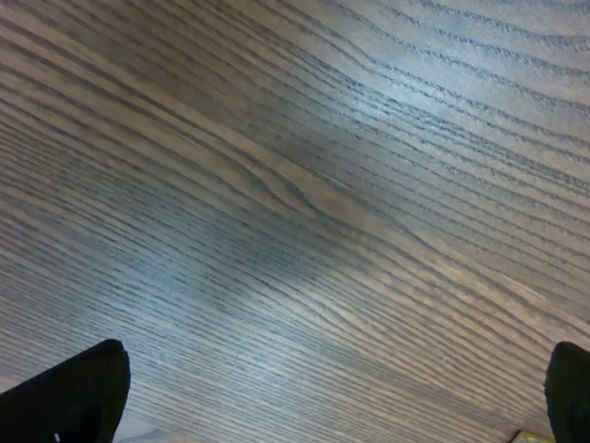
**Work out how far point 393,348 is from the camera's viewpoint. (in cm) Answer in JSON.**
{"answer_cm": 20}

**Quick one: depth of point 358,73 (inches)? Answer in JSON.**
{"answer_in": 6}

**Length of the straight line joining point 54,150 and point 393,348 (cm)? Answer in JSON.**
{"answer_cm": 18}

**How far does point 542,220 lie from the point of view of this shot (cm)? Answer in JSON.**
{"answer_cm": 18}

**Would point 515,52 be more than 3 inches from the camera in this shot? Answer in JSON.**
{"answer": true}

